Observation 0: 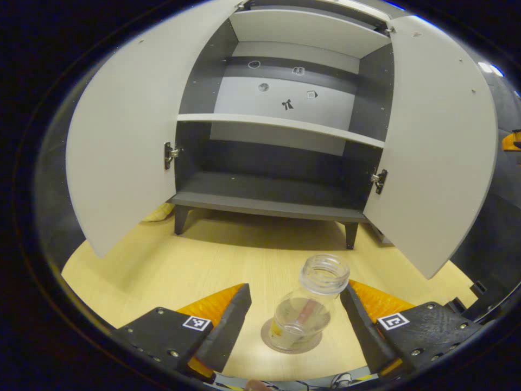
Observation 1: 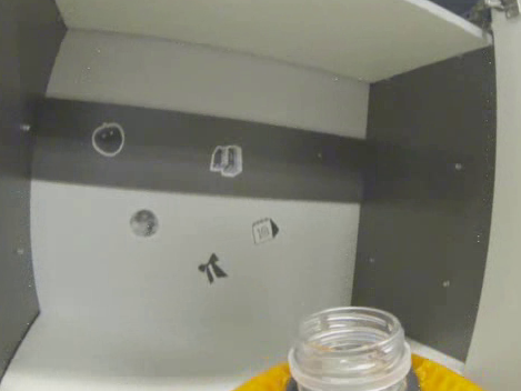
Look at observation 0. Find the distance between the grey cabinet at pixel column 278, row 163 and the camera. about 573 mm
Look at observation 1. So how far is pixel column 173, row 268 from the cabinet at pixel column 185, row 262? about 20 mm
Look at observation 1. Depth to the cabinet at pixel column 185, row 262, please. about 484 mm
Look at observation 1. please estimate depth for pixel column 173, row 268 about 478 mm
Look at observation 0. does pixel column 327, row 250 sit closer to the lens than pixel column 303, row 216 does no
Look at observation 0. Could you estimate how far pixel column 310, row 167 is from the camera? about 571 mm
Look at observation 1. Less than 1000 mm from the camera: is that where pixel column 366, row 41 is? yes
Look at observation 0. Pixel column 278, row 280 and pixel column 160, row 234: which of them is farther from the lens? pixel column 160, row 234
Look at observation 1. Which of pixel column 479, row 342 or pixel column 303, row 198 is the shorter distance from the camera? pixel column 479, row 342
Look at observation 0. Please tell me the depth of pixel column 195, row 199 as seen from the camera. about 364 mm
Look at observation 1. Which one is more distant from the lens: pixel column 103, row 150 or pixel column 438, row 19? pixel column 103, row 150
